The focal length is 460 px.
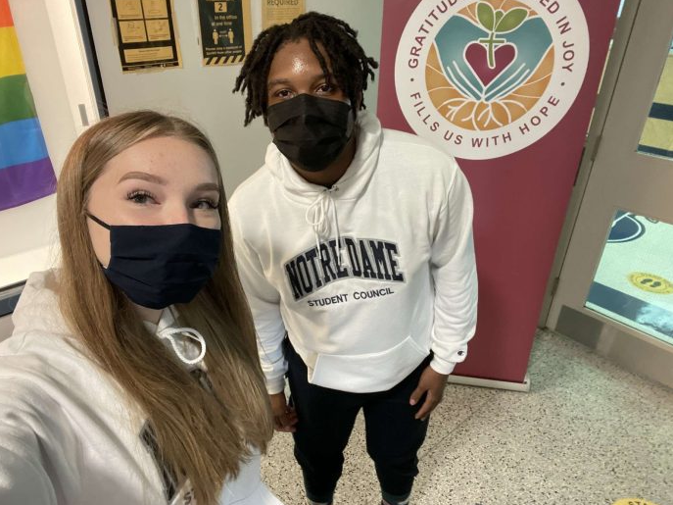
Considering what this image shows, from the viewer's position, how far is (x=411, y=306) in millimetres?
1092

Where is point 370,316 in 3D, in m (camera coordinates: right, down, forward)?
(0.08, 0.15, 1.04)

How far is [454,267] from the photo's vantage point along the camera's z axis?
1.09 metres

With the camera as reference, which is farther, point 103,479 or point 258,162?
point 258,162

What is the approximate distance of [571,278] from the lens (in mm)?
2365

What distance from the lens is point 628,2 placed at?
182 cm

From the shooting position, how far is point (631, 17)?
6.03ft

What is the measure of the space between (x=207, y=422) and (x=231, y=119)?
1540 mm

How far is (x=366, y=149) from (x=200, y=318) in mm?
489

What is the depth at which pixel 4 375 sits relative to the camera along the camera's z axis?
56 cm

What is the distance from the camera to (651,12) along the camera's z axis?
179 centimetres

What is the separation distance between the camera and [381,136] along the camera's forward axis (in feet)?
3.33

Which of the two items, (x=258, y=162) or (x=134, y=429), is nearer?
(x=134, y=429)

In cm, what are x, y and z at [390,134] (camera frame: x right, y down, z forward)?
(12, -26, 103)

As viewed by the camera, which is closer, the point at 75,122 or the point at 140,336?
the point at 140,336

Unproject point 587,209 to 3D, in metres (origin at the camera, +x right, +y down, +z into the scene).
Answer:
(1.21, -0.21, 2.21)

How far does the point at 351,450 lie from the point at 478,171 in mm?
1188

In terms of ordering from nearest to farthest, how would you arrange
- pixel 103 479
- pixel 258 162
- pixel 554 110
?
pixel 103 479 → pixel 554 110 → pixel 258 162

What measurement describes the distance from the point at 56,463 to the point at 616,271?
96.8 inches

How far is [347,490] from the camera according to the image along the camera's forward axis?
1.67 m

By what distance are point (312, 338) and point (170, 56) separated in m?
1.28

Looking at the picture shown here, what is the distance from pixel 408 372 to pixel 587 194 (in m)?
1.56

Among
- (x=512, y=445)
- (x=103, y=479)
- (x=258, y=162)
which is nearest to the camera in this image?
(x=103, y=479)
